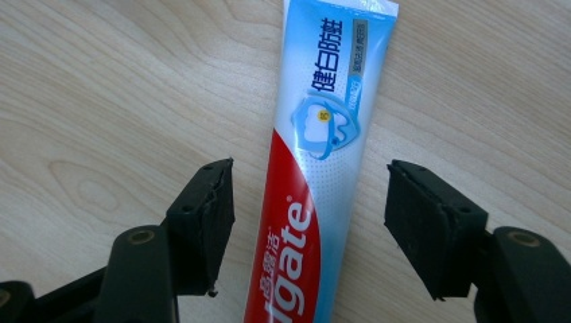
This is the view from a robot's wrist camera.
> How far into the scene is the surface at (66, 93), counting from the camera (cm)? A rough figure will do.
Roughly 16 centimeters.
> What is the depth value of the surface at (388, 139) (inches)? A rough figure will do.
Maybe 6 inches.
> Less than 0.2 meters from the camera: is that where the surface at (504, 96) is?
yes
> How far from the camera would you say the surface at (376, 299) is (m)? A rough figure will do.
About 0.15 meters from the camera.
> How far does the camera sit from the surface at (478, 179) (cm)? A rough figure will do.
Roughly 15 centimeters from the viewpoint.
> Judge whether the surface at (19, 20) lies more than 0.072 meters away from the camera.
yes
